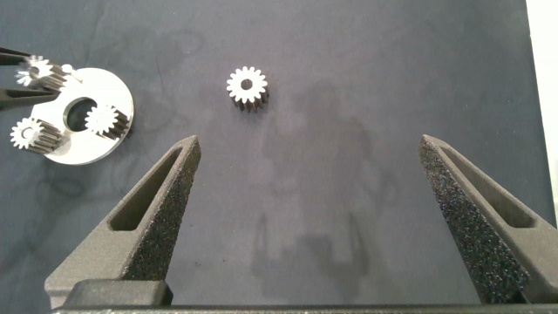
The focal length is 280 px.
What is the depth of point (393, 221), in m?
0.336
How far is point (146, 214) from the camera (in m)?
0.082
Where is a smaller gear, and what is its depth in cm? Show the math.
Pixel: (107, 121)
Edges: (97, 134), (115, 109)
Size in pixels = sqrt((115 - 97)^2 + (134 - 109)^2) = 31 px
Physical size: about 3.8 cm
Distance = focal length * physical size / size in pixels = 280 * 3.8 / 31 = 34.3 cm
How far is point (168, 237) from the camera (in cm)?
9.1
